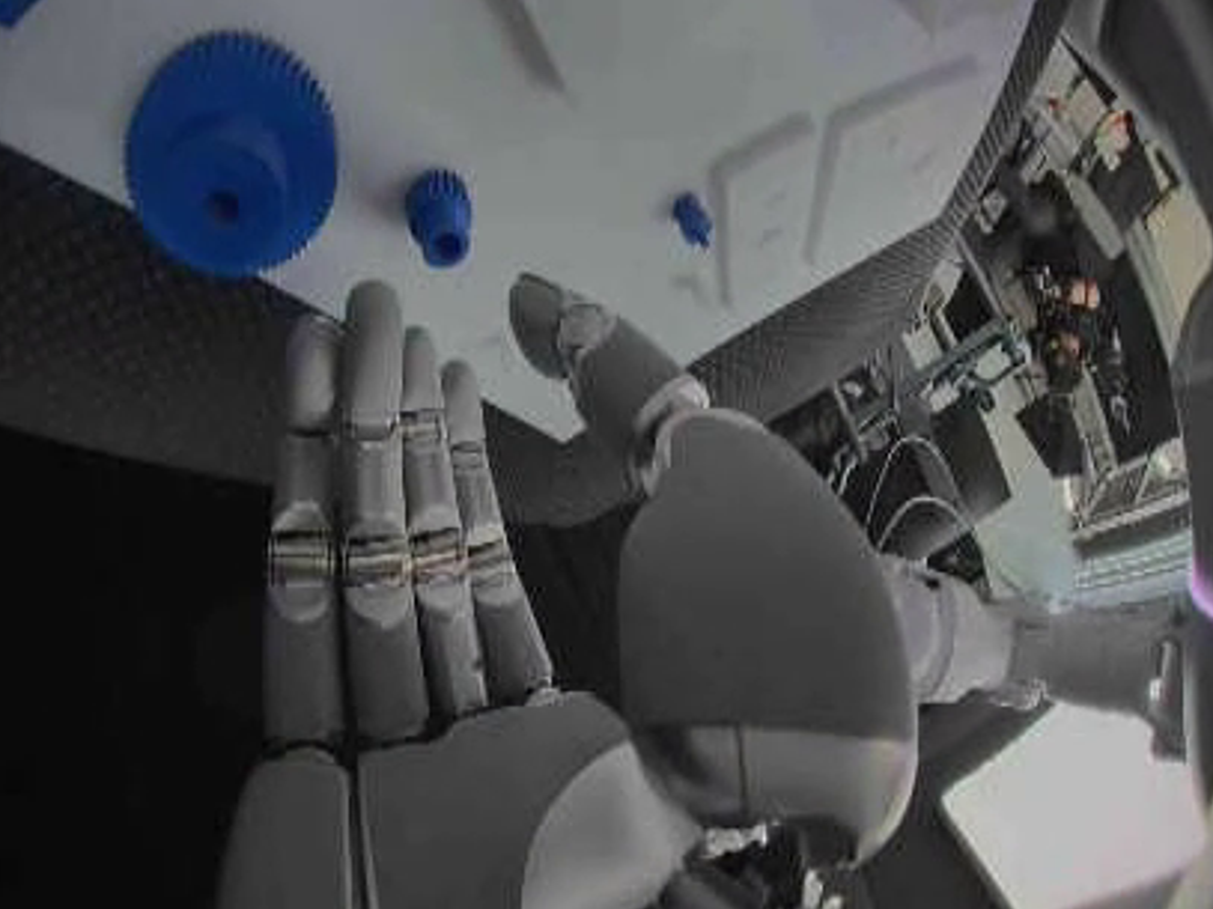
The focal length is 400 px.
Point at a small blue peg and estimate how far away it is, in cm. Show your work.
Pixel: (439, 213)
Endpoints: (438, 171), (438, 266)
Size in the image = 266 - 171 = 95 px
Real size: about 2.5 cm
Depth = focal length * real size / size in the image = 400 * 2.5 / 95 = 10.5 cm
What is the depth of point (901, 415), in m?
0.94
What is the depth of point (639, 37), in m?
0.09
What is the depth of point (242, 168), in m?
0.06
